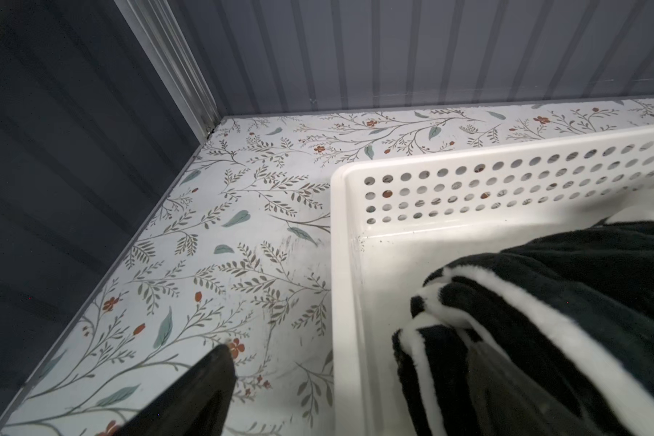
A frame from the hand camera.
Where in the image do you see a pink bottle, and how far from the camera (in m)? not visible
Is there a white perforated basket in view? yes
